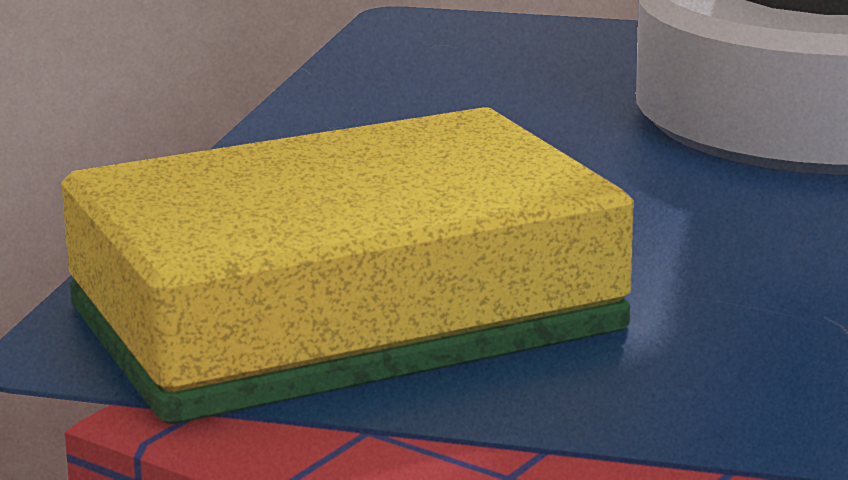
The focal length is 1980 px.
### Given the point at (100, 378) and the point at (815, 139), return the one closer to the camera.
The point at (100, 378)

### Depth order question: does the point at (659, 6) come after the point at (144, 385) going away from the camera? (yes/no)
Yes

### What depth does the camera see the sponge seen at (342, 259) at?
36.2 cm

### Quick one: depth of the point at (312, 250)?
36.0 cm

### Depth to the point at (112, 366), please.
38.3 cm

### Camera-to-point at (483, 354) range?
38.2 cm

